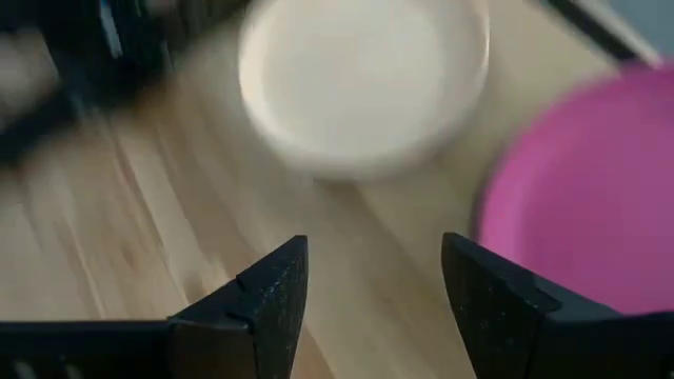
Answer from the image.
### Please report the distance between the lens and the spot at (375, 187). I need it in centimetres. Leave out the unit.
25.4

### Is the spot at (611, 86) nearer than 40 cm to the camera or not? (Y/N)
Y

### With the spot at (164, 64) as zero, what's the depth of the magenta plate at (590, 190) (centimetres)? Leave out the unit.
-17.0

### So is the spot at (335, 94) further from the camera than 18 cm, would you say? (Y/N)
Y

